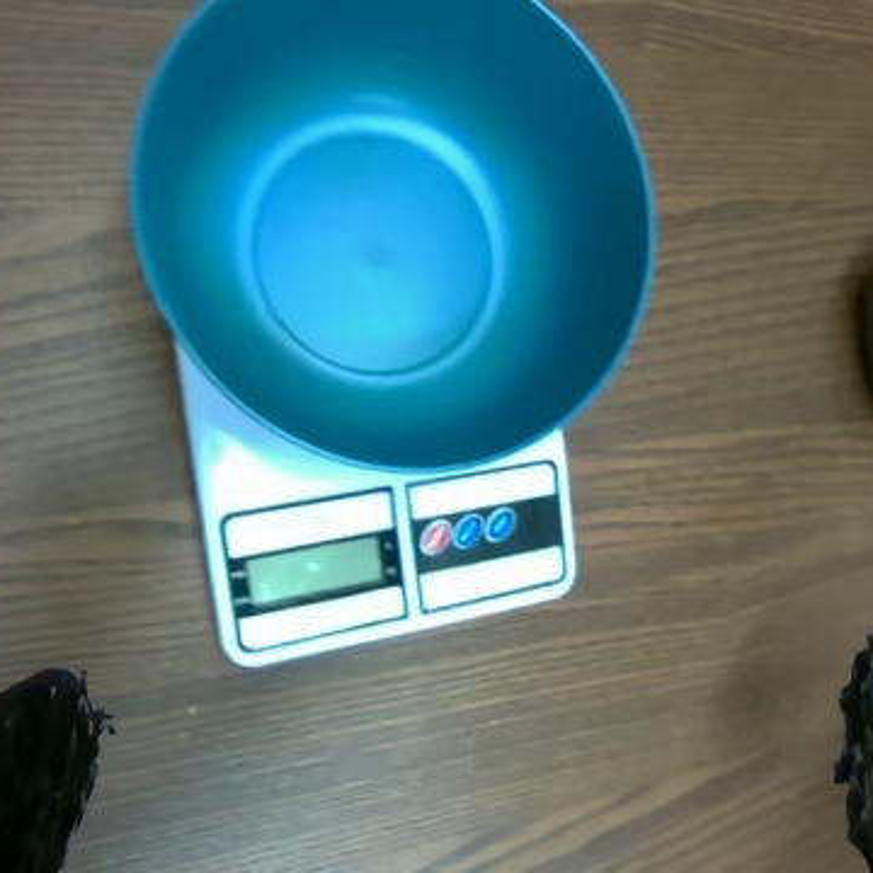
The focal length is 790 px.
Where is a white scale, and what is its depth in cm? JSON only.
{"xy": [360, 556], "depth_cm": 31.8}
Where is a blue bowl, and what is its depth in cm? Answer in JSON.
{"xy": [391, 192], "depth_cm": 30.7}
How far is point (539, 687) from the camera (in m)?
0.361
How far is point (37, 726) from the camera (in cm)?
8.4
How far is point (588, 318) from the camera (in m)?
0.287
